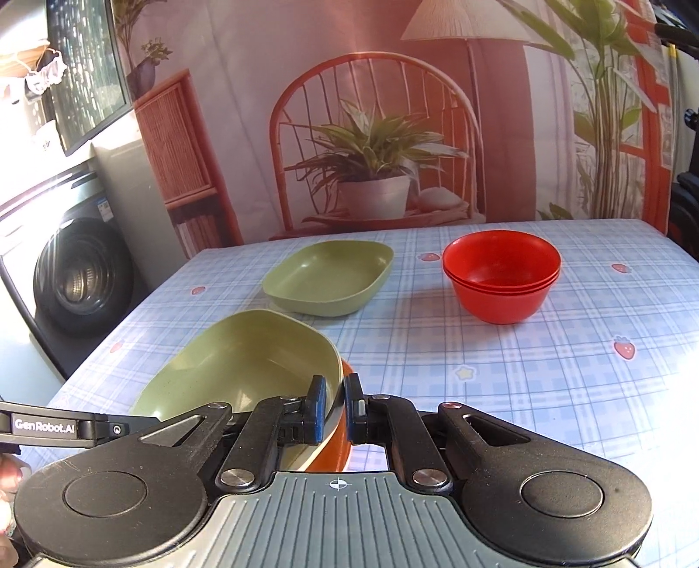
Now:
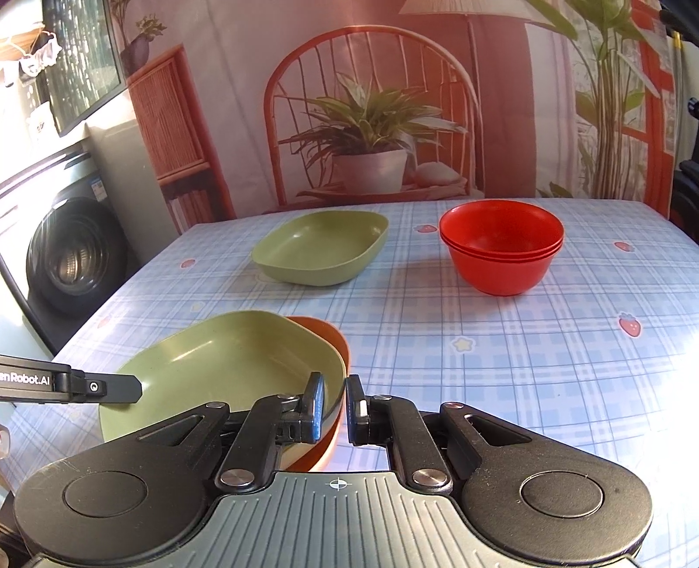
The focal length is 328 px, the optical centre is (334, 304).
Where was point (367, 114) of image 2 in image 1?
[371, 141]
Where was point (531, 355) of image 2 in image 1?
[528, 382]
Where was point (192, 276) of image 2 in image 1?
[202, 304]
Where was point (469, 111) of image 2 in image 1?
[470, 136]
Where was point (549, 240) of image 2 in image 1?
[547, 271]
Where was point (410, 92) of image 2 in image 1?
[412, 119]
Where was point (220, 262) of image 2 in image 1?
[230, 290]
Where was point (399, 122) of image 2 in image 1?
[401, 148]
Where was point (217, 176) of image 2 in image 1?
[224, 201]
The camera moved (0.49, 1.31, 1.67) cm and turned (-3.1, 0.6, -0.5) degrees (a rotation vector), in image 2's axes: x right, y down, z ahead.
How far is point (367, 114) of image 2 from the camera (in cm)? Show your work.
In image 1: (371, 141)
Lens distortion: too large to triangulate
Depth ≈ 52.5 cm
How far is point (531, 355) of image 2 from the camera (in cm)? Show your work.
In image 1: (528, 382)
Lens distortion: too large to triangulate
Depth ≈ 21.1 cm
